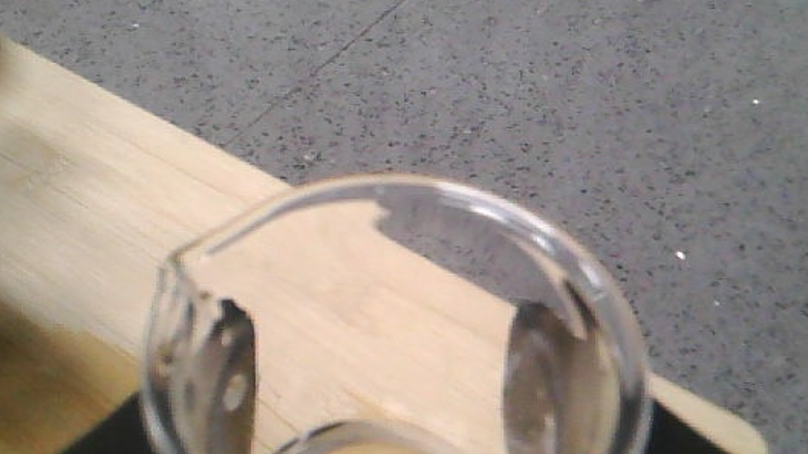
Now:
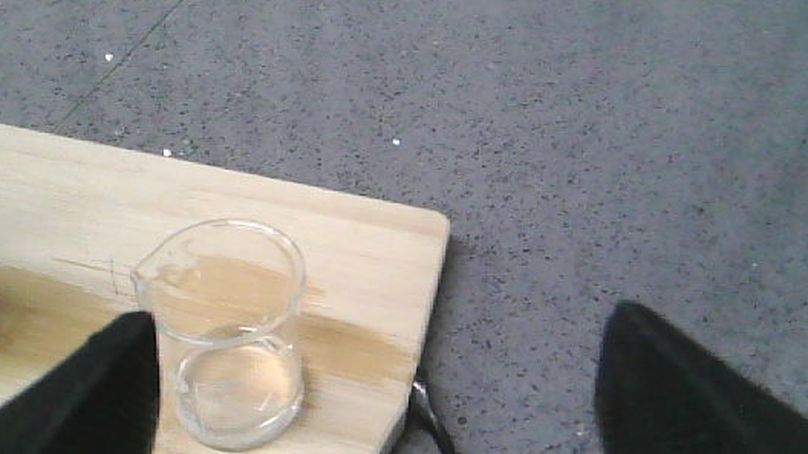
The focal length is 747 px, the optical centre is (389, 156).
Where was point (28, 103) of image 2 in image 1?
[216, 93]
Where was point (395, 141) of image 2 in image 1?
[680, 254]
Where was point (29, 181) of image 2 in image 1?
[182, 218]
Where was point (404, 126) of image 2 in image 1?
[697, 230]
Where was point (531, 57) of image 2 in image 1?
out of view
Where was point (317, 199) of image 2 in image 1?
hidden
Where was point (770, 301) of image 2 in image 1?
out of view
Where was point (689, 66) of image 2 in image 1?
out of view
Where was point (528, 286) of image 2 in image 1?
out of view
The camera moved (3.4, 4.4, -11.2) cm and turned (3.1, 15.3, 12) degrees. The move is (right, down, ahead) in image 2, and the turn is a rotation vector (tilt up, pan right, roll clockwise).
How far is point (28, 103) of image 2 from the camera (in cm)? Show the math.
Match in image 1: (216, 93)
Lens distortion: small
Corrected for the turn = (216, 93) rotated by (-3.1, -15.3, -12) degrees = (-18, 193)
Shift in y = 193 − 103 = 90 px
Pixels from centre = 193 − 156 = 37 px
Depth = (focal length × move down − pixels from centre × move ahead) ÷ shift = (747 × 4.4 − 37 × (-11.2)) ÷ 90 = (3286.8 − (-414.4)) ÷ 90 = 3701.2 ÷ 90 = 41.1 cm
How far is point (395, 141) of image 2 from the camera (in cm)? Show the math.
Match in image 1: (680, 254)
Lens distortion: small
Corrected for the turn = (680, 254) rotated by (-3.1, -15.3, -12) degrees = (487, 248)
Shift in y = 248 − 141 = 107 px
Pixels from centre = 248 − 156 = 92 px
Depth = (focal length × move down − pixels from centre × move ahead) ÷ shift = (747 × 4.4 − 92 × (-11.2)) ÷ 107 = (3286.8 − (-1030.4)) ÷ 107 = 4317.2 ÷ 107 = 40.3 cm
